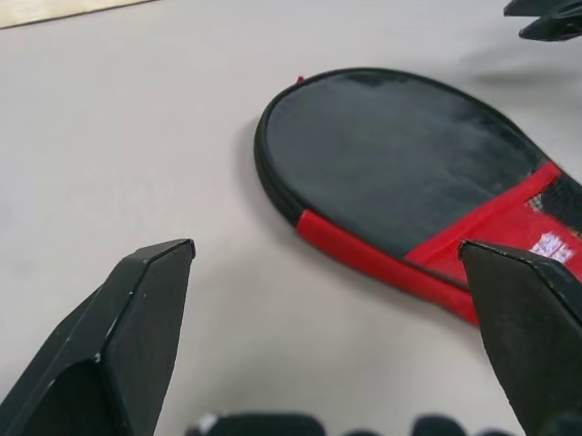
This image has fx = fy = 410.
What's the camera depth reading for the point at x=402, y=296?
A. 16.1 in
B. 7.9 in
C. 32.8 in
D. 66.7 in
B

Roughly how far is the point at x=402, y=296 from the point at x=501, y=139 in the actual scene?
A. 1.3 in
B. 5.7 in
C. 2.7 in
B

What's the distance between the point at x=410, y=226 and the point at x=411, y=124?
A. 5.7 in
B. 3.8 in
B

